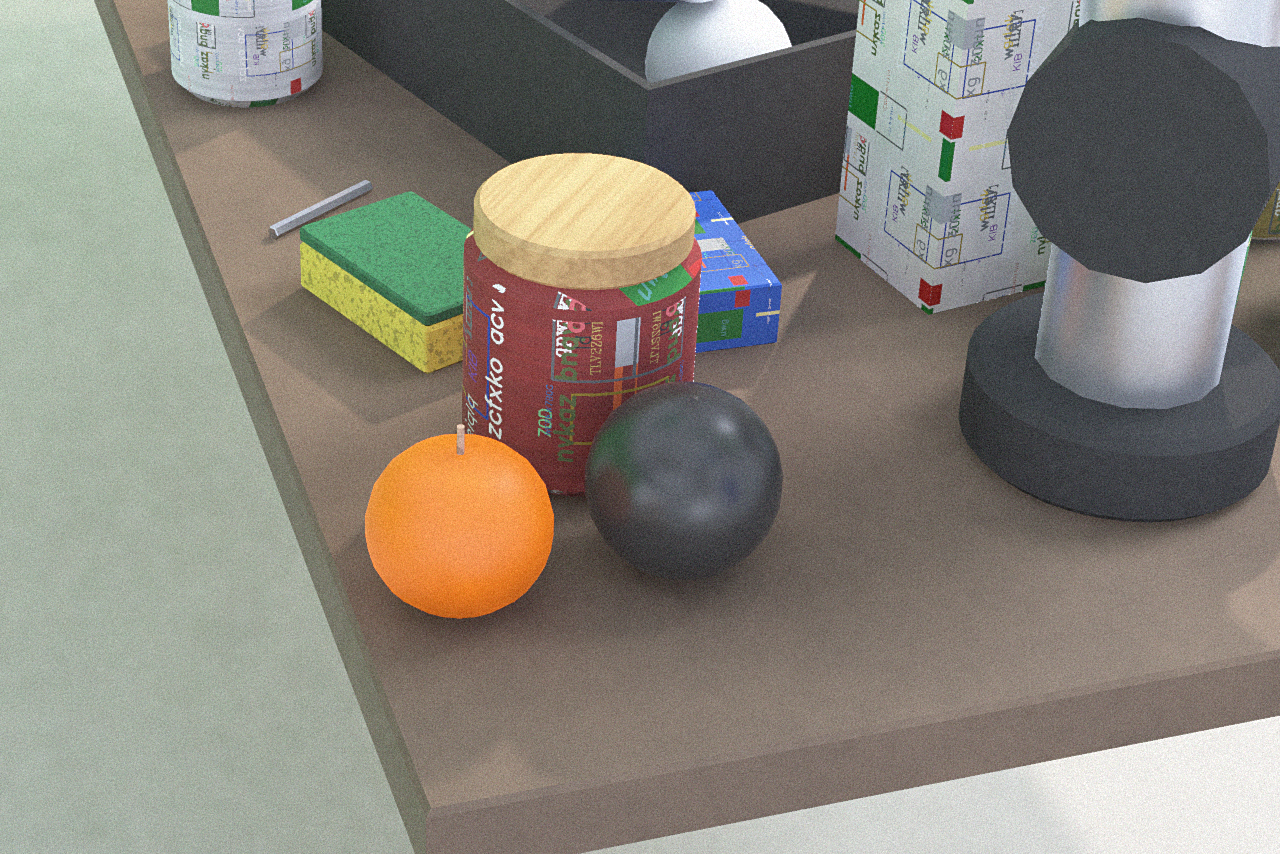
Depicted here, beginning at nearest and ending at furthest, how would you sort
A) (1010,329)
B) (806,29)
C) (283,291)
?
(1010,329), (283,291), (806,29)

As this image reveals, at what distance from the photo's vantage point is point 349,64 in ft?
3.82

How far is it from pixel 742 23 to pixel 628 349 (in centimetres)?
28.6

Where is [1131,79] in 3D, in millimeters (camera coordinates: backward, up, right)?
(-791, 113, 160)

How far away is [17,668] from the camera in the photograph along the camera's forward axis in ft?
6.06

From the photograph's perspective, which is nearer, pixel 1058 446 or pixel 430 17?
pixel 1058 446

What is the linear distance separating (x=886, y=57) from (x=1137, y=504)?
221mm

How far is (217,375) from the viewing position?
221.4 cm

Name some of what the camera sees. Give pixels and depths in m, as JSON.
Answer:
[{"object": "ball", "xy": [683, 480], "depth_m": 0.784}, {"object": "jar", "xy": [574, 303], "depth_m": 0.818}]

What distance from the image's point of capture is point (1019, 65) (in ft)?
3.09

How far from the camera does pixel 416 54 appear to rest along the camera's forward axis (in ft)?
3.69

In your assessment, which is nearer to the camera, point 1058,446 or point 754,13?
point 1058,446

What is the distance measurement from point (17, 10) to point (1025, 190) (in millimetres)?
2263

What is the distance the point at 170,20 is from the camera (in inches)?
43.80

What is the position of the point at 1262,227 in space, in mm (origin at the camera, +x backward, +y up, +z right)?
(-1046, 86, 267)

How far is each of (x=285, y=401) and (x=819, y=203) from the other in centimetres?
27.7

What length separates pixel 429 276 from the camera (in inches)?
36.93

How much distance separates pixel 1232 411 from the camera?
86.9 cm
